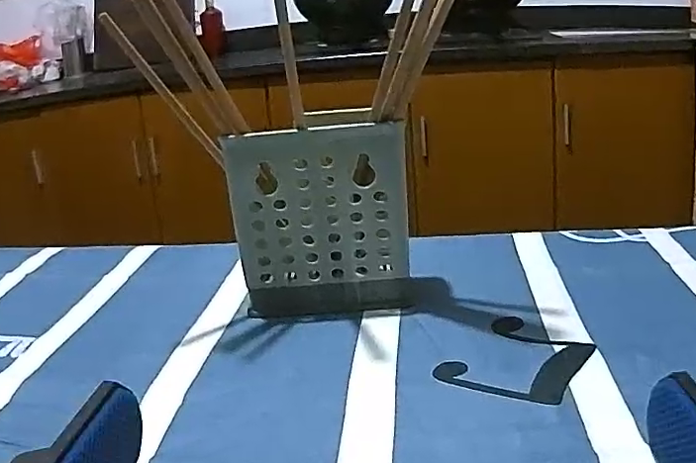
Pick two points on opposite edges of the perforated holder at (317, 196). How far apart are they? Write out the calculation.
Actual span ≈ 13.0 cm
Edges: (233, 223), (406, 204)
Span in pixels = √((406 - 233)² + (223 - 204)²) = 174 px
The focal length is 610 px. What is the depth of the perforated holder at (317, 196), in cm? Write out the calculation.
Distance = focal length × actual span / span in pixels = 610 × 13.0 / 174 = 45.6 cm
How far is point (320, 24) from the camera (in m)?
1.806
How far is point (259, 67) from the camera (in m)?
1.612
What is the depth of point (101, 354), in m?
0.417
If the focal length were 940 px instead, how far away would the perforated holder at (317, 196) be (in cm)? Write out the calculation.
Distance = focal length × actual span / span in pixels = 940 × 13.0 / 174 = 70.2 cm
